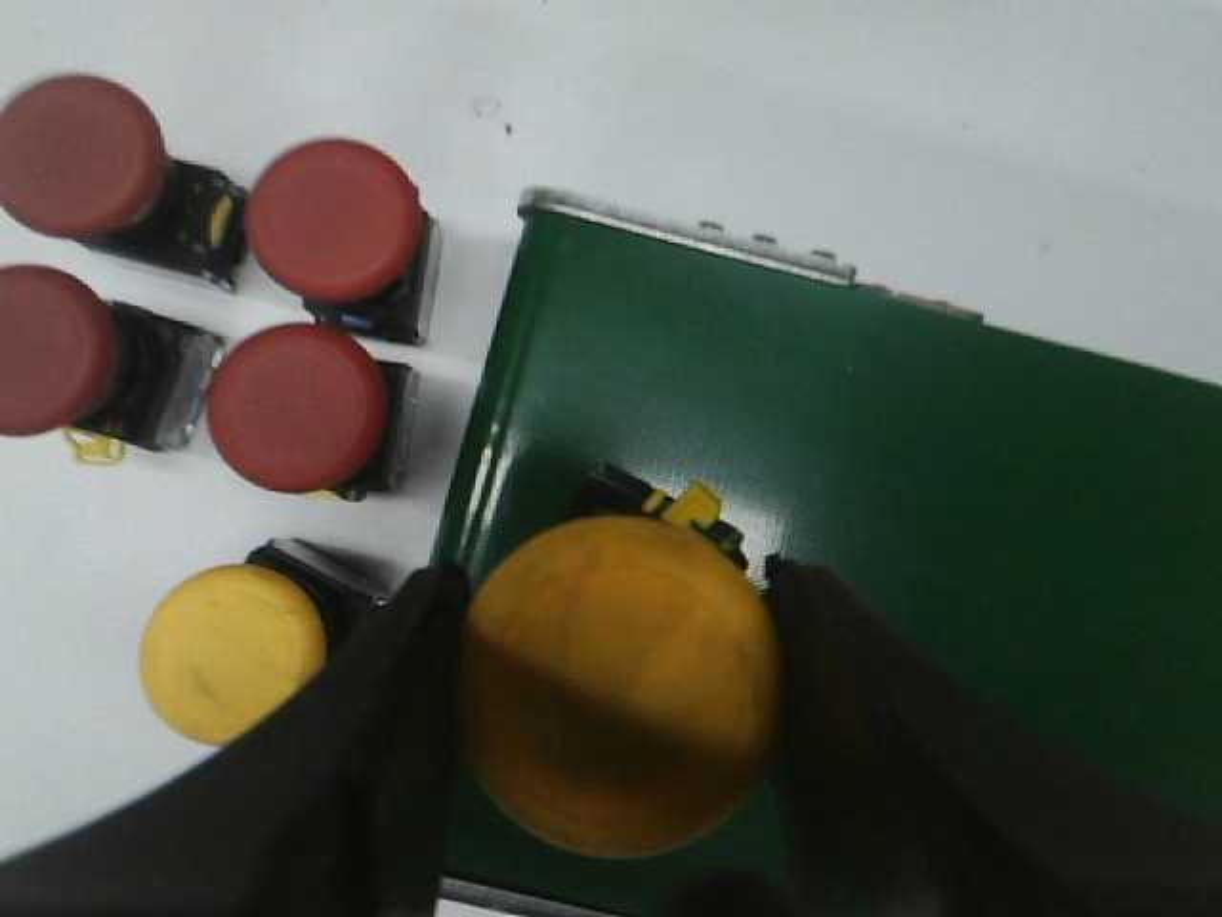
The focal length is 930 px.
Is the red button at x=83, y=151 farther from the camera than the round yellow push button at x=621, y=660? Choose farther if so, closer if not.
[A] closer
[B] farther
[B]
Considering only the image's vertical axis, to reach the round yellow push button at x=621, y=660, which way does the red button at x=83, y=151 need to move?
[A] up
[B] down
[B]
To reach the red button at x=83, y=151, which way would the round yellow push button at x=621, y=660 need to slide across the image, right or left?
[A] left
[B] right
[A]
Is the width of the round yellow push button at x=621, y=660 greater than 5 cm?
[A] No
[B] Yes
[A]
